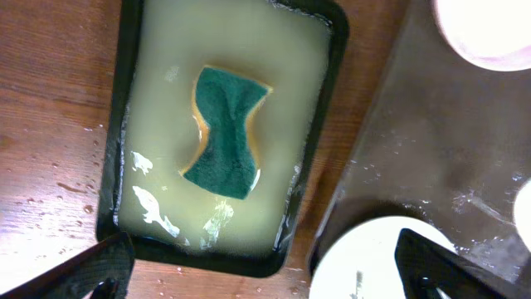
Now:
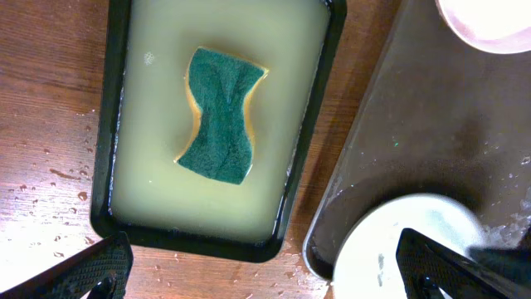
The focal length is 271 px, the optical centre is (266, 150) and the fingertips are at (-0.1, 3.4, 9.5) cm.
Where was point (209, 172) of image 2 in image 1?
[214, 187]
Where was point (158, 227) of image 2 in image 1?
[162, 240]
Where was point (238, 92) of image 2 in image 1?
[242, 110]
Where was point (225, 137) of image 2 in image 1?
[229, 152]
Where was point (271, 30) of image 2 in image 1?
[275, 49]
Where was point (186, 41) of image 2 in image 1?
[193, 59]
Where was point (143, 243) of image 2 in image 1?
[146, 257]
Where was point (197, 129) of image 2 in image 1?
[204, 145]
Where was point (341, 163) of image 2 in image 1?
[345, 176]
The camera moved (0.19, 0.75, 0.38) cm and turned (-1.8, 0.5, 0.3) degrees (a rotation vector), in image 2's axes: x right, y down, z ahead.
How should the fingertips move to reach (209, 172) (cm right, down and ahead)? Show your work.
In image 1: (214, 187)
Lens distortion: small
With the camera's turn undone = (214, 187) rotated by (1.8, -0.5, -0.3) degrees = (212, 179)
Shift in y = 179 - 172 = 7 px, too small to triangulate
Depth ≈ 27.8 cm
Right of the camera = (x - centre x) · depth / focal length = (209 - 266) · 27.8 / 271 = -5.8 cm
Down from the camera = (y - centre y) · depth / focal length = (172 - 150) · 27.8 / 271 = 2.3 cm
Offset = (right, down, depth) - fingertips = (-5.8, 2.3, 27.8) - (-0.1, 3.4, 9.5) = (-5.7, -1.1, 18.3) cm
Would the fingertips close on that exact spot? no
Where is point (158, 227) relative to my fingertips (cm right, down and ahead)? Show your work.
In image 1: (162, 240)
Lens distortion: small
With the camera's turn undone = (162, 240) rotated by (1.8, -0.5, -0.3) degrees = (161, 231)
Shift in y = 231 - 227 = 4 px, too small to triangulate
Depth ≈ 30.4 cm
Right of the camera ≈ -12.3 cm
Down from the camera ≈ 8.7 cm
Offset = (right, down, depth) - fingertips = (-12.3, 8.7, 30.4) - (-0.1, 3.4, 9.5) = (-12.2, 5.3, 20.9) cm
Would the fingertips close on that exact spot? no
